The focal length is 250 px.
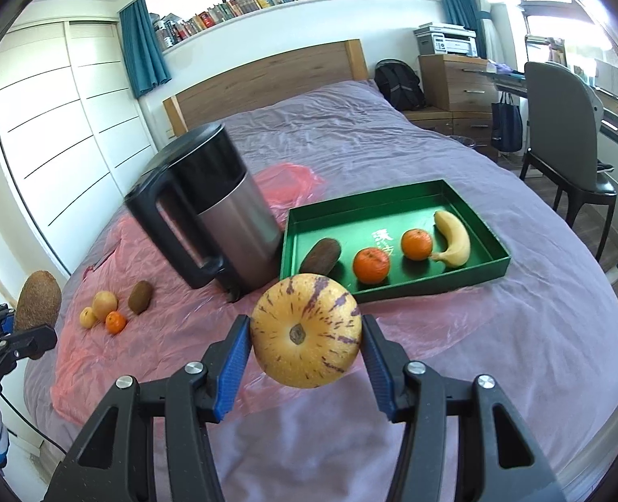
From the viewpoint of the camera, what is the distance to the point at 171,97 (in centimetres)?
144.9

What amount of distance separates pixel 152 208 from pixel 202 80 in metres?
1.889

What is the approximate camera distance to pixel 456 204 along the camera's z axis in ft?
1.204

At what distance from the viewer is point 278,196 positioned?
20.59 inches

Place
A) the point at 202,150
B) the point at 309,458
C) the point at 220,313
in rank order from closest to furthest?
the point at 309,458, the point at 202,150, the point at 220,313

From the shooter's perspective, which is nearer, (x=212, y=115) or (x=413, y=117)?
(x=413, y=117)

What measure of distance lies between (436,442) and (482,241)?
34.2cm

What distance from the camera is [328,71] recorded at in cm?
142.2

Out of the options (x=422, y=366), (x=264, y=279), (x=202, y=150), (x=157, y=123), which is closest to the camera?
(x=422, y=366)

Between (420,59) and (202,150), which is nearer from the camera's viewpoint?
(202,150)

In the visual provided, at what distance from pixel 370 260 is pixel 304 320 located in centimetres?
20.7

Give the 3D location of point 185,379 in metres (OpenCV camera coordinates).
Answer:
(-0.041, 0.042, 0.067)

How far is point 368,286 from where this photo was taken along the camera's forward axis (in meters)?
0.303

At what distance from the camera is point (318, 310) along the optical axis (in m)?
0.101

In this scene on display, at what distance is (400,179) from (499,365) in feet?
1.331

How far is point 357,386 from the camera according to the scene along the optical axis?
0.202m

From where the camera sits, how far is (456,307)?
23.1 cm

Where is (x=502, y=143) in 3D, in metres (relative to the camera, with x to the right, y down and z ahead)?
(1.257, -0.702, 1.125)

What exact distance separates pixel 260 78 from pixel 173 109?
2.389 feet

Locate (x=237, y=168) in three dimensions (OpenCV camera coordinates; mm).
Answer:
(-89, -103, 290)

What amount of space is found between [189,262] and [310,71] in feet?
5.711

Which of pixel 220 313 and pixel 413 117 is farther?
pixel 413 117

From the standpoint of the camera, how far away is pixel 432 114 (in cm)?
131.7
